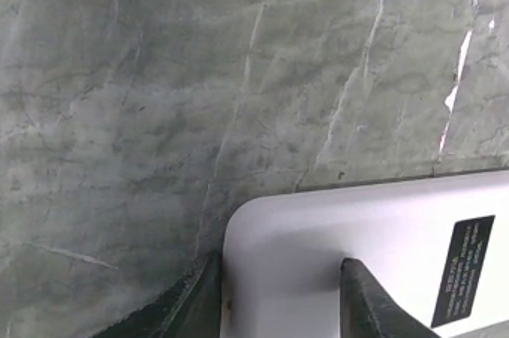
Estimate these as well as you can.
**Question:** Quick one: is the black label near [470, 234] leftward of the tool tip?
**Answer:** No.

**Question:** How far to go forward till I'm level with the black label near [470, 234], in cm? Roughly is fine.
**Answer:** 2 cm.

